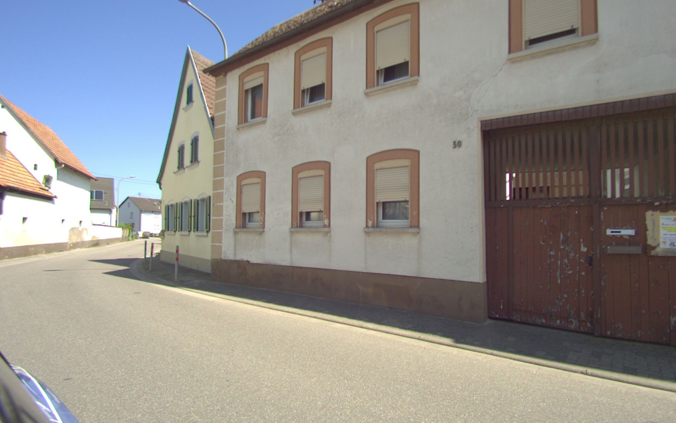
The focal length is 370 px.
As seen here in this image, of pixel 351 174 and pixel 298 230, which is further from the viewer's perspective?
pixel 298 230

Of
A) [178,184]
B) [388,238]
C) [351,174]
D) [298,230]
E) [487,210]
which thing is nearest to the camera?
[487,210]

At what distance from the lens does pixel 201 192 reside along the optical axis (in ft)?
44.7

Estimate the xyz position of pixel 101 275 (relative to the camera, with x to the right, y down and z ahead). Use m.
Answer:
(-7.78, 2.04, 12.23)

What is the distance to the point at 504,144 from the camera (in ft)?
24.8

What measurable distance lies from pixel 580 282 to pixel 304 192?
5.56 metres

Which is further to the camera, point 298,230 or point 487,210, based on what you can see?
point 298,230

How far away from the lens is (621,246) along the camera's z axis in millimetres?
5078

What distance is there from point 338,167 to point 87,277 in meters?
9.12

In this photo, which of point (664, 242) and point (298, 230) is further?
point (298, 230)

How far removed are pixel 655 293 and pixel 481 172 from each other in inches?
110

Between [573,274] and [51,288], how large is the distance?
11.1 m

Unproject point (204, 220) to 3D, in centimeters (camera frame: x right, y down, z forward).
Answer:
(-500, 33, 1395)

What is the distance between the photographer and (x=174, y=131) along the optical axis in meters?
16.9

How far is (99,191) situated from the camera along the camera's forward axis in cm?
5537

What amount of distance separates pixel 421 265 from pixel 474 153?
210 cm

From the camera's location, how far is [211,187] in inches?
502

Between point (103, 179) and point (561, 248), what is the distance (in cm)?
6564

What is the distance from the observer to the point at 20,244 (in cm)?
1930

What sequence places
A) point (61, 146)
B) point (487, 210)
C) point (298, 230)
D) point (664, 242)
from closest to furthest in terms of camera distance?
point (664, 242) → point (487, 210) → point (298, 230) → point (61, 146)

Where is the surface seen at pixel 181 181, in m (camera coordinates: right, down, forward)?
(-6.65, -1.24, 15.76)

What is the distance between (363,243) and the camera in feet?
24.7

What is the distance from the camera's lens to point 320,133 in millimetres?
8299
